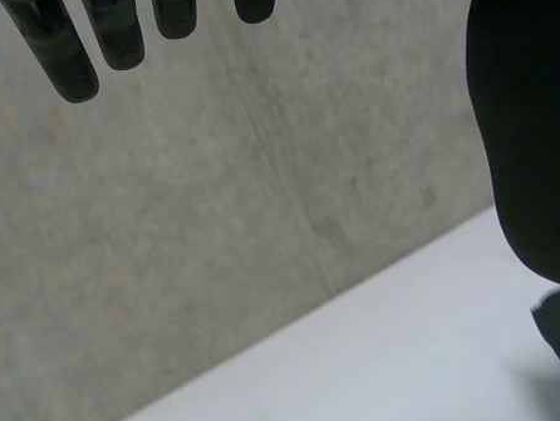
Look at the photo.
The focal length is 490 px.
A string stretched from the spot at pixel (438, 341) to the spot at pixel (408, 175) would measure 287 millimetres.
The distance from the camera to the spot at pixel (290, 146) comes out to 722 millimetres.
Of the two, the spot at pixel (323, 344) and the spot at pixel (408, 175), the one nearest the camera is the spot at pixel (323, 344).
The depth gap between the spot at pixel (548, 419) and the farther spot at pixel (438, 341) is 137 millimetres.
